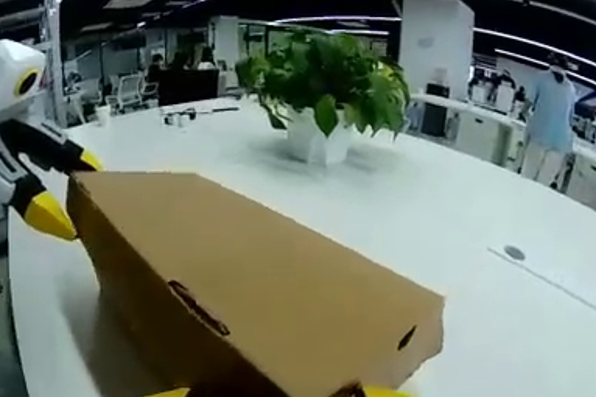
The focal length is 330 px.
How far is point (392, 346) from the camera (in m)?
0.127
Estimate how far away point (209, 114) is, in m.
1.243
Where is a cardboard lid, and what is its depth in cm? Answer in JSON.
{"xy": [313, 315], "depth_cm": 13.1}
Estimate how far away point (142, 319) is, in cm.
15.7
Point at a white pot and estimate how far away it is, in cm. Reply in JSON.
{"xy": [310, 145], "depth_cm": 67.8}
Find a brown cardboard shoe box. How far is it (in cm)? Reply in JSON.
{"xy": [241, 304], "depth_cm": 13.2}
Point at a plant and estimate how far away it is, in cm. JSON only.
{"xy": [327, 73], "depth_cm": 55.1}
